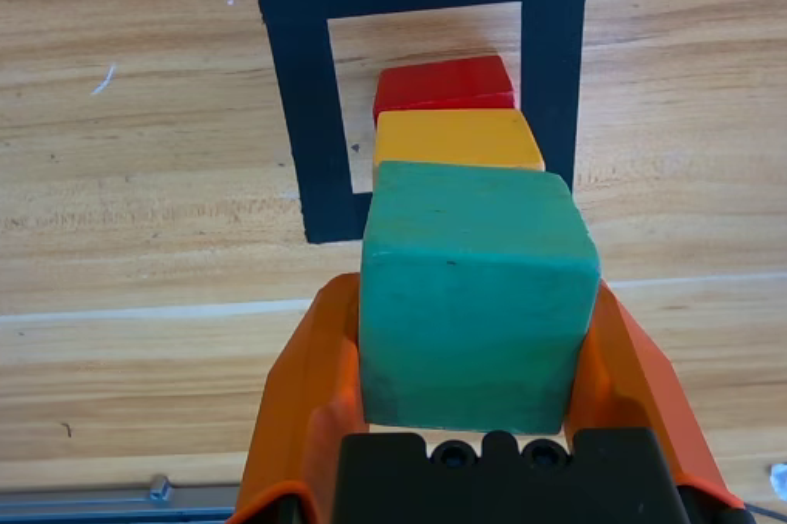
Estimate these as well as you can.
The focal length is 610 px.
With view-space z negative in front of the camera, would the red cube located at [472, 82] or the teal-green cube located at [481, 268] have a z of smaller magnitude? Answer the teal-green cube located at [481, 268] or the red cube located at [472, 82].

the teal-green cube

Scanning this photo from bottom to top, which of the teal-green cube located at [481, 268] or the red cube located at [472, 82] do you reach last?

the red cube

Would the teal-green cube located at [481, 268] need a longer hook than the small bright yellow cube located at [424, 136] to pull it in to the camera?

no

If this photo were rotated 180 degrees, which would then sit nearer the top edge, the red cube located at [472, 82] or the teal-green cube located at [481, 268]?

the teal-green cube

